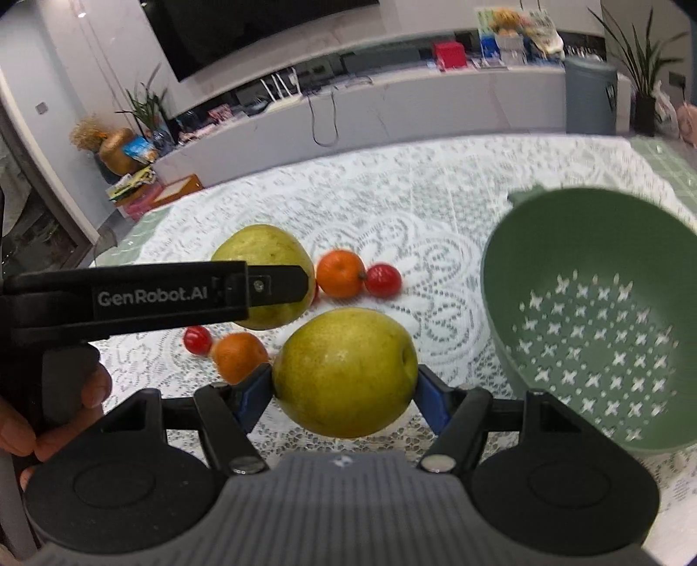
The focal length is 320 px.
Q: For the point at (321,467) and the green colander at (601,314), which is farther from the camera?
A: Ranking the point at (321,467) and the green colander at (601,314) by depth, the farther comes out as the green colander at (601,314).
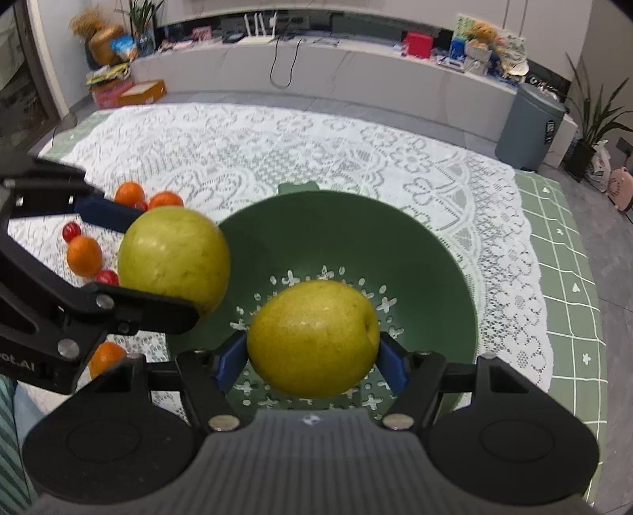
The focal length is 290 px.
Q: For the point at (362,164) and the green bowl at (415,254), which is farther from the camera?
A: Ranking the point at (362,164) and the green bowl at (415,254) by depth, the farther comes out as the point at (362,164).
